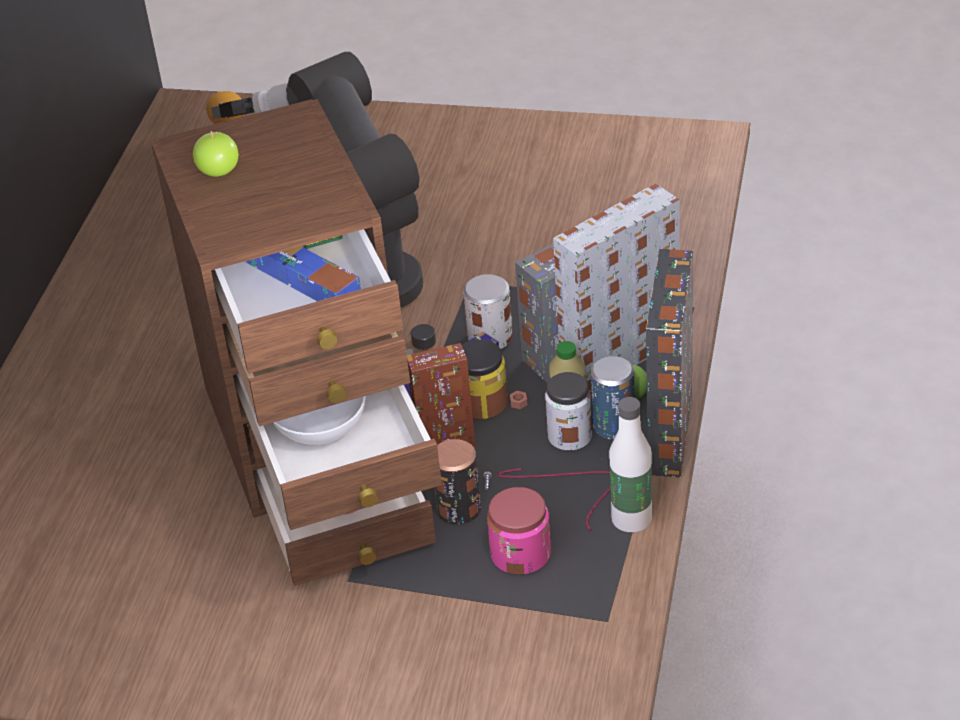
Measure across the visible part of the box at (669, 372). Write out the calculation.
Actual span ≈ 34.6 cm
Endpoints: (669, 249), (669, 476)
Span in the image = 476 - 249 = 227 px
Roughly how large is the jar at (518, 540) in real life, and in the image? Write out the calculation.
Actual span ≈ 12.4 cm
Endpoints: (515, 487), (521, 573)
Span in the image = √((521 - 515)² + (573 - 487)²) = 86 px
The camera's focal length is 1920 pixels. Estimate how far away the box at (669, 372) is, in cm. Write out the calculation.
Distance from the camera = focal length · actual span / span in the image = 1920 · 34.6 / 227 = 292.7 cm
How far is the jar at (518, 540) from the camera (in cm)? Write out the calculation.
Distance from the camera = focal length · actual span / span in the image = 1920 · 12.4 / 86 = 276.8 cm
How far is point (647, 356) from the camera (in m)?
2.76
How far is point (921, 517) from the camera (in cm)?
389.2
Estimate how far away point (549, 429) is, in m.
2.96
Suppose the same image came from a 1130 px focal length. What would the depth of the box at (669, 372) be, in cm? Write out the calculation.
Distance from the camera = focal length · actual span / span in the image = 1130 · 34.6 / 227 = 172.2 cm
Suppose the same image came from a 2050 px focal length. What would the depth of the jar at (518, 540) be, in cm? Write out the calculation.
Distance from the camera = focal length · actual span / span in the image = 2050 · 12.4 / 86 = 295.6 cm
